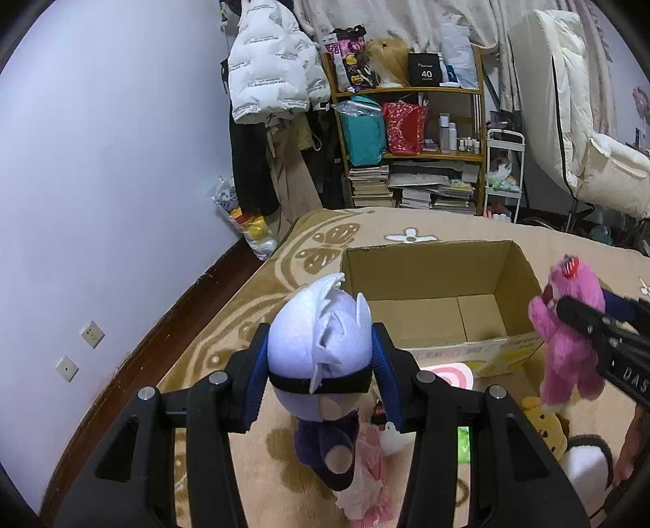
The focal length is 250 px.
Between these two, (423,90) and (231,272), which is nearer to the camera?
(423,90)

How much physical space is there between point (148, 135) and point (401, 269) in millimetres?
1112

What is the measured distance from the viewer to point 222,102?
3.483 ft

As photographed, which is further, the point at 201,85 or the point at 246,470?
the point at 201,85

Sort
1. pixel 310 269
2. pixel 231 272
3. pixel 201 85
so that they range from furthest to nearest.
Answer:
pixel 231 272 → pixel 201 85 → pixel 310 269

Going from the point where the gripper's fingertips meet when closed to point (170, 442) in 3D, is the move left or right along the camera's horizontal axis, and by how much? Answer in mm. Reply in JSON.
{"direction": "left", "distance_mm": 47}

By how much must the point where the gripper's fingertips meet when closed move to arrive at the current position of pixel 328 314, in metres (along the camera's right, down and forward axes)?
(0.003, -0.016, -0.038)

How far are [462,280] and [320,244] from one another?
0.334 meters

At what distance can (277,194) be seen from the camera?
3.877 feet

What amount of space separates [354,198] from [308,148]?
345 mm

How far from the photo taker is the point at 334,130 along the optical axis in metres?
1.159

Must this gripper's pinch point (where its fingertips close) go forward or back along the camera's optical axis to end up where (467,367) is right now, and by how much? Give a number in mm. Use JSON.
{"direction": "forward", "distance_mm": 76}

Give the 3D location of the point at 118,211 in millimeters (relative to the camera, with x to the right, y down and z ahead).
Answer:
(-811, -213, 741)

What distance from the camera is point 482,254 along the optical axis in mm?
289

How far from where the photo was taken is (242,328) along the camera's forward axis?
40.2 cm

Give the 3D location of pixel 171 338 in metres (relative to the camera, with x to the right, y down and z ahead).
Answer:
(-0.720, 0.350, 1.013)

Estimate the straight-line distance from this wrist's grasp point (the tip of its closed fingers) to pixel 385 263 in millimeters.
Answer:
216

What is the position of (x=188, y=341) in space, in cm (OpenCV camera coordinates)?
(-62.4, 35.9, 101.9)

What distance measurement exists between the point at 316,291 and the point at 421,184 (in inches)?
46.82

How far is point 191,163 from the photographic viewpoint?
39.75 inches

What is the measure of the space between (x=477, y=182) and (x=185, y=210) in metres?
1.430

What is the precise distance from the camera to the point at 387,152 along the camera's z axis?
42.16 inches

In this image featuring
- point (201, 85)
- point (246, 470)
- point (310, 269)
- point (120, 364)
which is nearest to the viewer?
point (246, 470)

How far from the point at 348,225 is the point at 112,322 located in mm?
1006

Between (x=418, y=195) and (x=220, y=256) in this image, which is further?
(x=220, y=256)

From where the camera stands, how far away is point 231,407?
0.063m

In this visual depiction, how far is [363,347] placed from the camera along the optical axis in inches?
3.65
